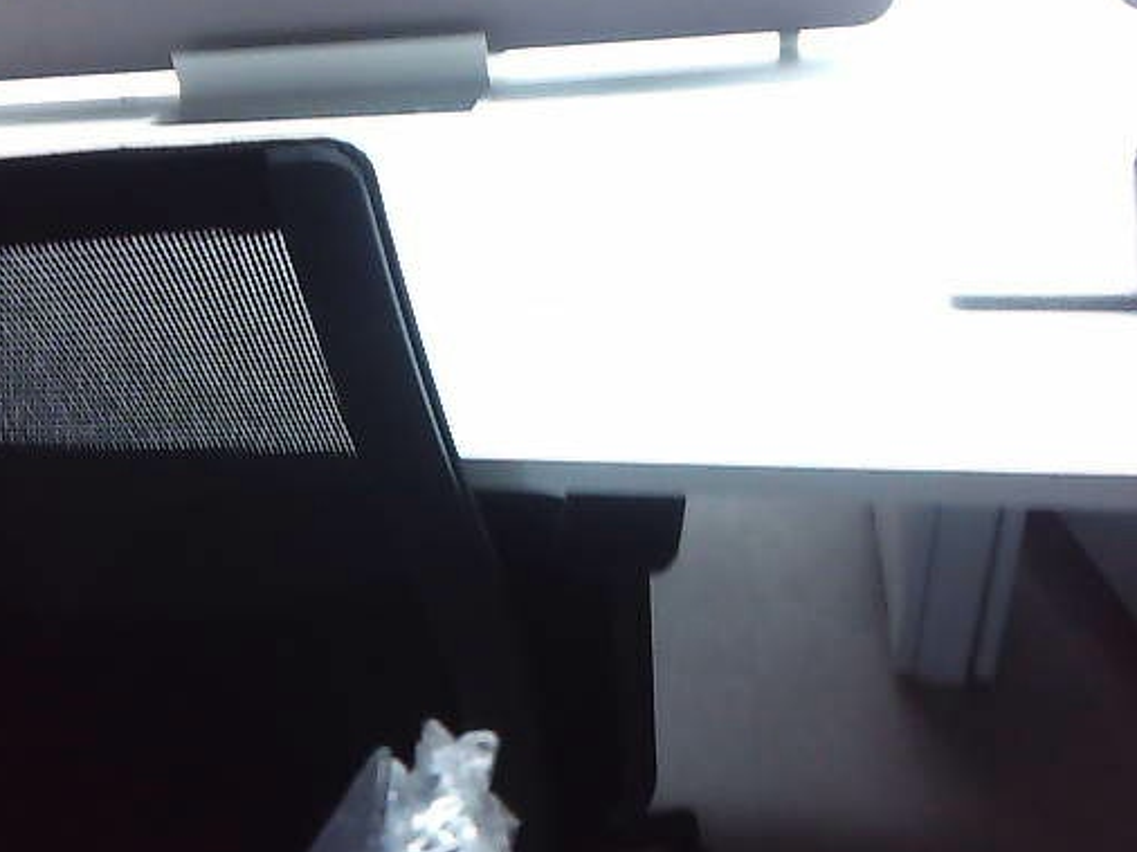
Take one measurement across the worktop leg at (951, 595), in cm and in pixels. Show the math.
True size ≈ 15.3 cm
Endpoints: (886, 595), (1010, 595)
Size in pixels = 1010 - 886 = 124 px
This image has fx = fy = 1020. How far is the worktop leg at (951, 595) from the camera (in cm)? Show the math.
Distance from the camera = focal length × true size / size in pixels = 1020 × 15.3 / 124 = 125.9 cm
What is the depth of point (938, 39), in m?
1.083
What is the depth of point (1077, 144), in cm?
82.2
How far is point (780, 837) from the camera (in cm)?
114.2
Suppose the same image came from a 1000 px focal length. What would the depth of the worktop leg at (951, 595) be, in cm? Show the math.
Distance from the camera = focal length × true size / size in pixels = 1000 × 15.3 / 124 = 123.4 cm
